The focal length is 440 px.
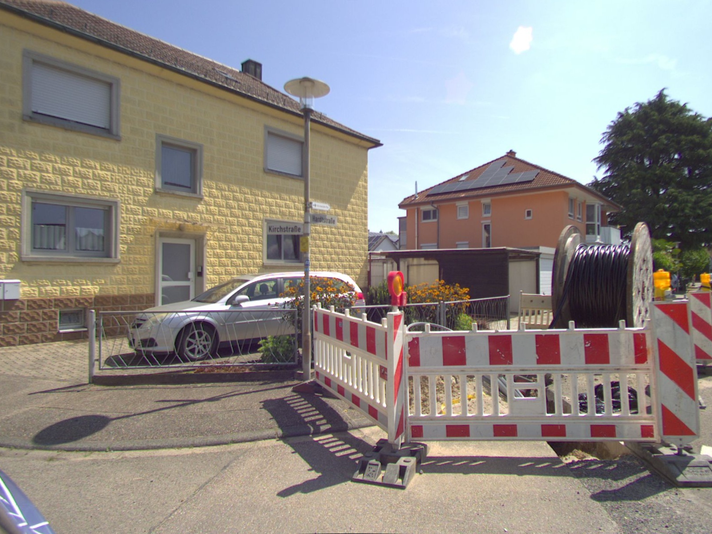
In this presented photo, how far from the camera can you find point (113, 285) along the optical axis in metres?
10.5

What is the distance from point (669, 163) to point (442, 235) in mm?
29799

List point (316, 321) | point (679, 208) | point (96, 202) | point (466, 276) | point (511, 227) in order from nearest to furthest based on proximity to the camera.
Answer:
point (316, 321) < point (96, 202) < point (466, 276) < point (511, 227) < point (679, 208)

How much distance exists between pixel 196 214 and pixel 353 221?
6522mm

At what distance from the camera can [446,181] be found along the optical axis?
1397 inches

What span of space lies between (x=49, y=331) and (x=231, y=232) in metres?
5.10

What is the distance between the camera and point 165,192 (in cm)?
1142

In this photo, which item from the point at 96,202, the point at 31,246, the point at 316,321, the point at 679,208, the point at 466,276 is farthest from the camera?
the point at 679,208

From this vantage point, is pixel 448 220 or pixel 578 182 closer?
pixel 578 182

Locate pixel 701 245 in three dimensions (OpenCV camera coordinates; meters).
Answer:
(29.54, -1.76, 37.92)

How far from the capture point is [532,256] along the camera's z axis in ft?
54.1

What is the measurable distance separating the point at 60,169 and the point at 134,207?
1.70m

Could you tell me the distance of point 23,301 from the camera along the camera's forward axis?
30.1 ft

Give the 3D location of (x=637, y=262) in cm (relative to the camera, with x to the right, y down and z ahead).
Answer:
(480, -7, 757)

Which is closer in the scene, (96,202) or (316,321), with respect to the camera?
(316,321)

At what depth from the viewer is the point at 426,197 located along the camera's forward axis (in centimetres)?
3399

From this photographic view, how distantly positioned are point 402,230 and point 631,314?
3193cm

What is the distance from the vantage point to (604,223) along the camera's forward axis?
1409 inches

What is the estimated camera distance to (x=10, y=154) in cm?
902

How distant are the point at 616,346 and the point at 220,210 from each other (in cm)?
1060

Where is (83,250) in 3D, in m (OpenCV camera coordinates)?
(-6.32, -0.36, 10.29)

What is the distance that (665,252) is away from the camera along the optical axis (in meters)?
31.6

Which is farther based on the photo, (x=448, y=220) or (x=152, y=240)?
(x=448, y=220)
